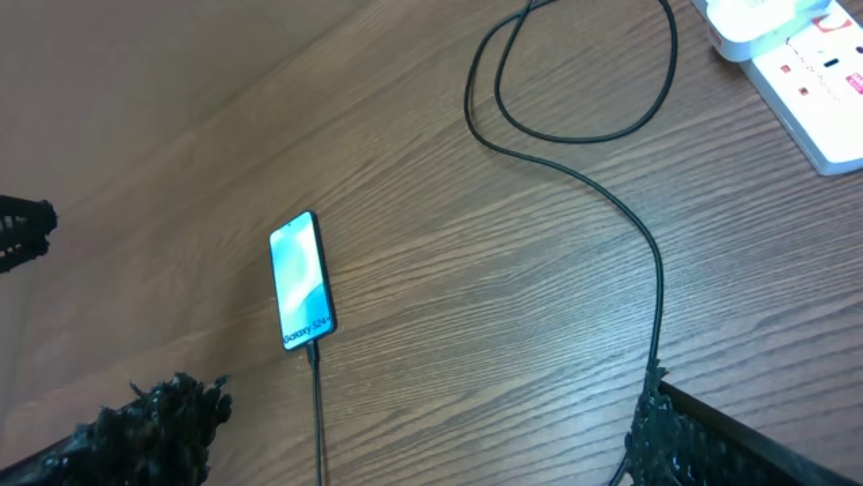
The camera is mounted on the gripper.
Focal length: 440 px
* **range to the phone from gripper tips:** 43.4 cm.
